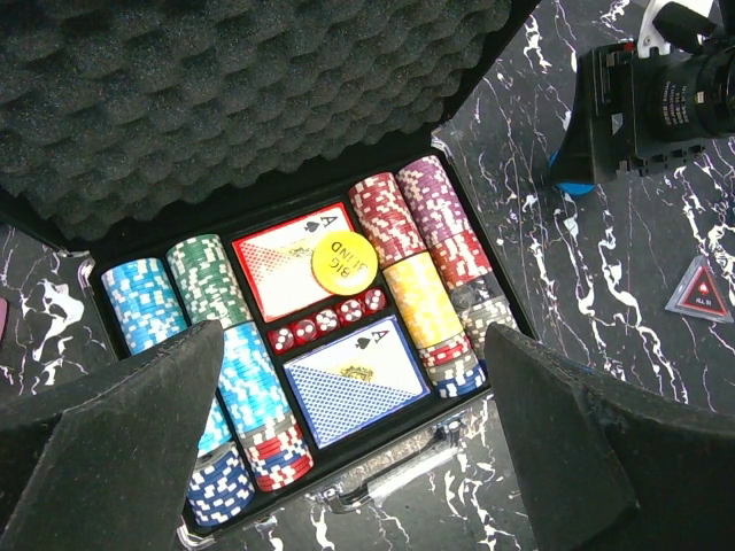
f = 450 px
How far is the fingertip position from the yellow button? Answer in a sentence. Distance is 19.7 cm.
Side offset from my fingertips to the foam-lined lid? Answer in a sentence. It's 9.7 cm to the left.
If we only count the gripper's forward direction, how far is the foam-lined lid from the fingertips? Tell me briefly. About 11.5 cm along the axis.
